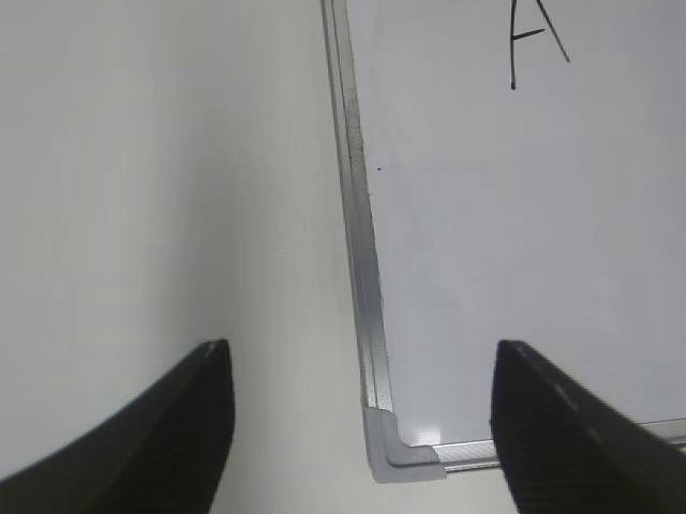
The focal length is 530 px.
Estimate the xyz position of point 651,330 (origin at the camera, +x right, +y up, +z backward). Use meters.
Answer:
(0.211, -0.062, -0.365)

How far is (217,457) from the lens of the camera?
108mm

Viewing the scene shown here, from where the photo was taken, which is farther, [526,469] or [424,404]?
[424,404]

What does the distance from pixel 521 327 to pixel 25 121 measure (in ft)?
1.273

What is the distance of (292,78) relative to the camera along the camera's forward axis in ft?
1.314

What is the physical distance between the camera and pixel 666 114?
0.395 m

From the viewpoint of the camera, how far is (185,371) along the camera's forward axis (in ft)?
0.328

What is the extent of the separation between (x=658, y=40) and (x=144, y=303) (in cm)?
42.9

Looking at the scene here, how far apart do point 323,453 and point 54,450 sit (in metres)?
0.177

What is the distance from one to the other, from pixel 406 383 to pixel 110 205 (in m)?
0.245

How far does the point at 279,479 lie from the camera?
0.349 metres

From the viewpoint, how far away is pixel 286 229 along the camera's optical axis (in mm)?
379

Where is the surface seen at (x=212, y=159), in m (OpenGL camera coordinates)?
(-0.096, 0.059, -0.389)

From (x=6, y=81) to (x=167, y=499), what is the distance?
419 millimetres

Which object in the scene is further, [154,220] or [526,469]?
[154,220]

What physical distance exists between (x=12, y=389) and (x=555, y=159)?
1.349 feet

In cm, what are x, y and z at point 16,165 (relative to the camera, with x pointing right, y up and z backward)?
(-23.7, 5.4, -38.7)

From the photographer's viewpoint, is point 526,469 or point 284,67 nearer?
point 526,469

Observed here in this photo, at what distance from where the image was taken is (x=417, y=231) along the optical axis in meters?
0.377

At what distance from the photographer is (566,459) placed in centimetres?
8.3

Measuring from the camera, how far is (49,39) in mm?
406
